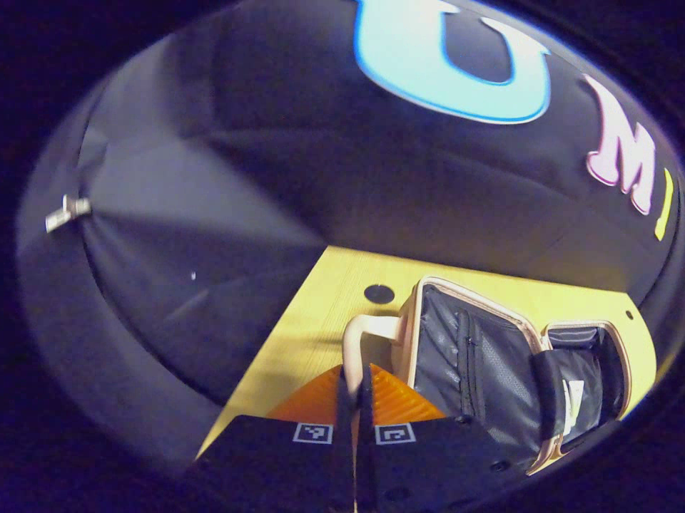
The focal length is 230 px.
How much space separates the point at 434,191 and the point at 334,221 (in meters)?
0.203

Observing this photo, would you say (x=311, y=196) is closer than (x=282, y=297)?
Yes

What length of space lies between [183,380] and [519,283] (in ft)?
2.694

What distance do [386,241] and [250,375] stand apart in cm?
37.6

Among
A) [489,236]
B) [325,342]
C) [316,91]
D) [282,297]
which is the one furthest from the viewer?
[282,297]

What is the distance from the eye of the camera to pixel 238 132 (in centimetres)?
29.8

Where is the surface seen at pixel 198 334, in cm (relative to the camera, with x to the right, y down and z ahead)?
(-30.6, 18.3, 38.6)

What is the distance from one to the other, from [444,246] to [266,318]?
418mm

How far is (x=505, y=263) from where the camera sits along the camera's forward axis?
1.372ft

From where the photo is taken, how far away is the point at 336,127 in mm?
277

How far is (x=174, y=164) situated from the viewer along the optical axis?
0.937 ft

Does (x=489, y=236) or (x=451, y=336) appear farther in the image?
(x=489, y=236)

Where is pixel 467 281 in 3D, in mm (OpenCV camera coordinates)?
(277, 62, 452)

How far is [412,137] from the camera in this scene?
0.265 meters

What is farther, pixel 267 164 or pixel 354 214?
pixel 354 214

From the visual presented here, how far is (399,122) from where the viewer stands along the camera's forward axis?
0.250 m

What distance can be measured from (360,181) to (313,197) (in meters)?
0.094

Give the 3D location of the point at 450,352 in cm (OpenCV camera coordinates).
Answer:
(12.3, 12.6, 22.0)

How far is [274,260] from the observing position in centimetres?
47.2

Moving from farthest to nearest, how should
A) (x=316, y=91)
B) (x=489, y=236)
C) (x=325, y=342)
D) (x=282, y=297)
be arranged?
(x=282, y=297), (x=489, y=236), (x=325, y=342), (x=316, y=91)

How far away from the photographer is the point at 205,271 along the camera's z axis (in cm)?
39.3

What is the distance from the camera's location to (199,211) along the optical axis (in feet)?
1.123

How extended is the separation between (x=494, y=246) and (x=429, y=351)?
31.2 cm
